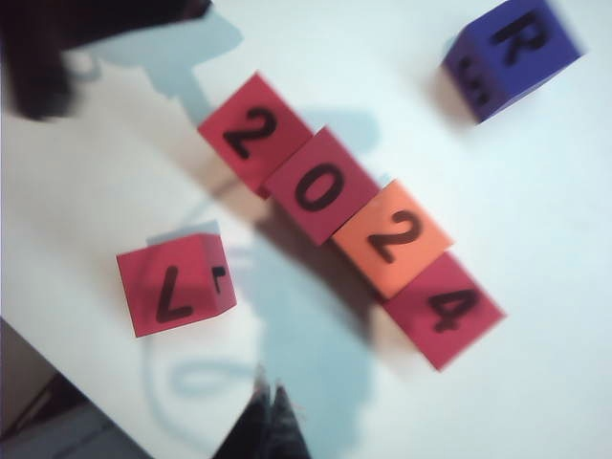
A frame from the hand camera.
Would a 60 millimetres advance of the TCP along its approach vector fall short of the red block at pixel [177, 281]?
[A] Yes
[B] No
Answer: [A]
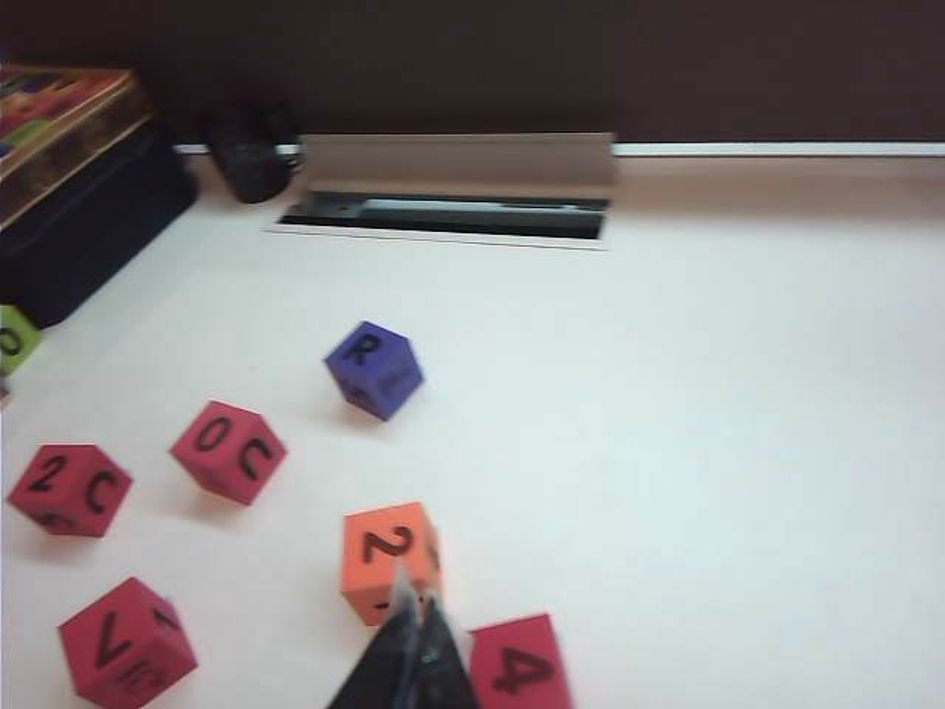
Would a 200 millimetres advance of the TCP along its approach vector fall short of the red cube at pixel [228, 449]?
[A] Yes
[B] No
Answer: [A]
